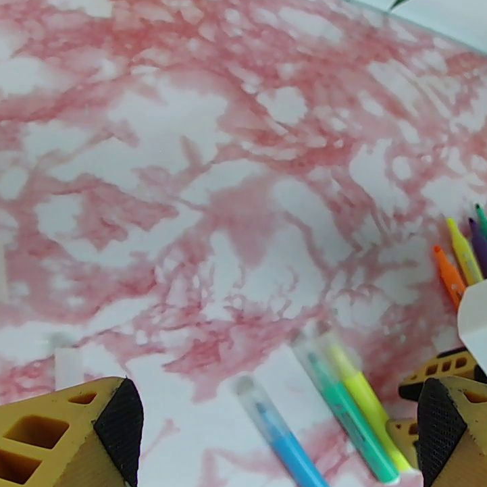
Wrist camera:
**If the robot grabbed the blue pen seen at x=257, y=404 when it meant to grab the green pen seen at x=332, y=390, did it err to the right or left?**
Left.

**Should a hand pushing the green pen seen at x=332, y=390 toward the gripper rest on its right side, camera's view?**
Yes.

